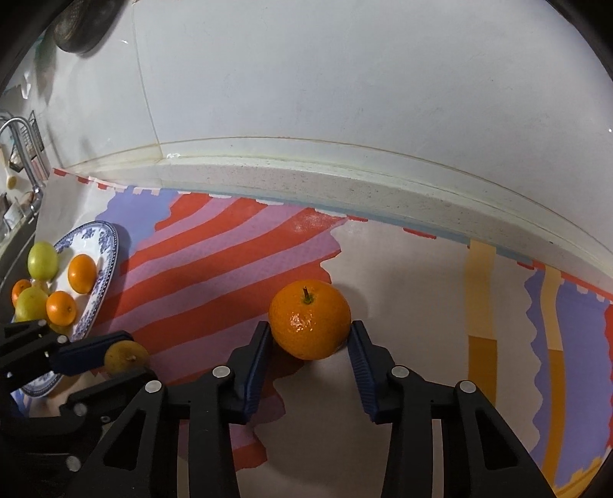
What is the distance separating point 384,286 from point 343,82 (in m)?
0.135

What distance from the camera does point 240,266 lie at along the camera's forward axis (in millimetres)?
160

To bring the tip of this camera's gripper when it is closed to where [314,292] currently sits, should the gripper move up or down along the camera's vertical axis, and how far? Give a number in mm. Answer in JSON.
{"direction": "up", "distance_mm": 23}

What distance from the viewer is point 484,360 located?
0.108m

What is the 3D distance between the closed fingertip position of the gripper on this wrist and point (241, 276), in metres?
0.060

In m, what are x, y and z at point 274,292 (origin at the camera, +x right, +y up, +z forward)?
(-0.022, -0.018, 0.146)

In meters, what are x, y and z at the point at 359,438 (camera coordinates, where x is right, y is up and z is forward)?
(0.024, -0.085, 0.090)

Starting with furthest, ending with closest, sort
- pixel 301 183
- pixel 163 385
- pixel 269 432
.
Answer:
pixel 301 183 > pixel 269 432 > pixel 163 385

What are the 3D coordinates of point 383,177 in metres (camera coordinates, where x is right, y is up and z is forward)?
(0.052, 0.061, 0.153)

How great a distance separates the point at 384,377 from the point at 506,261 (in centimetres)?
15.2

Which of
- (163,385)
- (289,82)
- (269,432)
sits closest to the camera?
(163,385)

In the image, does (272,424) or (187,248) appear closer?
(272,424)

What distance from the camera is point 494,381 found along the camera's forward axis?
9.8 centimetres

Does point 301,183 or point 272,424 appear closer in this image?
point 272,424

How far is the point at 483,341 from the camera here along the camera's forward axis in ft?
0.378

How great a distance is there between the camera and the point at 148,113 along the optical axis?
16.8 cm

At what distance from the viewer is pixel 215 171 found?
18.8 cm

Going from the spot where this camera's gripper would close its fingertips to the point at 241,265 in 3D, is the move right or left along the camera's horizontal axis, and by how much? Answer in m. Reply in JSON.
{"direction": "left", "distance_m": 0.048}

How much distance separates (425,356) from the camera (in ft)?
0.377

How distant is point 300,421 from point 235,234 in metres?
0.141

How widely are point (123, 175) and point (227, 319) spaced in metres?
0.277

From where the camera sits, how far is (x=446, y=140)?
12.2cm

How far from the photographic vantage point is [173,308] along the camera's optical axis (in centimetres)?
13.8

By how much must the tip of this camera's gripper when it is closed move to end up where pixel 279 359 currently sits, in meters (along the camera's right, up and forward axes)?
(-0.018, -0.015, -0.011)

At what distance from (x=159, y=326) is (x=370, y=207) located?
0.170 metres

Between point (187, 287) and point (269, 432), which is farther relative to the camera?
point (187, 287)

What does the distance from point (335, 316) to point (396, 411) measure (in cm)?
5.0
